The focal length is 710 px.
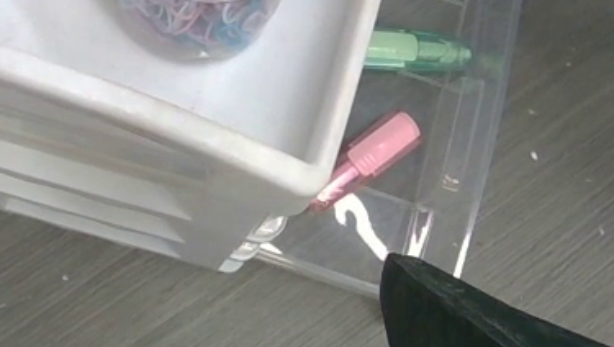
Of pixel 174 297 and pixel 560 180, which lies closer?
pixel 174 297

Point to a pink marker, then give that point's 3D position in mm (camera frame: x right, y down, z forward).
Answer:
(377,153), at (40, -12, 439)

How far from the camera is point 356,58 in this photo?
0.224m

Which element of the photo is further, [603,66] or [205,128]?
[603,66]

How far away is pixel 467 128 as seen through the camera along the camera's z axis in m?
0.480

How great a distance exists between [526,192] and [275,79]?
0.284 metres

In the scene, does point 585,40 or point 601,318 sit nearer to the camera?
point 601,318

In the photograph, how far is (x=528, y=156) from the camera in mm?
484

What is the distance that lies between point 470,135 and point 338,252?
0.118 meters

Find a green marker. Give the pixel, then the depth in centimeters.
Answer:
[416,51], 46.2 centimeters

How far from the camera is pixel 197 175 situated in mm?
220

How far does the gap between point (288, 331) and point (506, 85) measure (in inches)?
8.54

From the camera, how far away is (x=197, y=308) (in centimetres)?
41.7

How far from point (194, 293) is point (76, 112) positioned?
0.832 ft

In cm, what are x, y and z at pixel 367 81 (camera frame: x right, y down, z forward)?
(3.7, -6.0, 47.4)

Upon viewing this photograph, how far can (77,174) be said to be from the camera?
0.276 metres

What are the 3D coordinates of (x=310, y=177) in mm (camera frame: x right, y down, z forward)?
(0, 1, 205)

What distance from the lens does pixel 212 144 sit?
0.621 feet

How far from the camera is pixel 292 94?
0.238 m
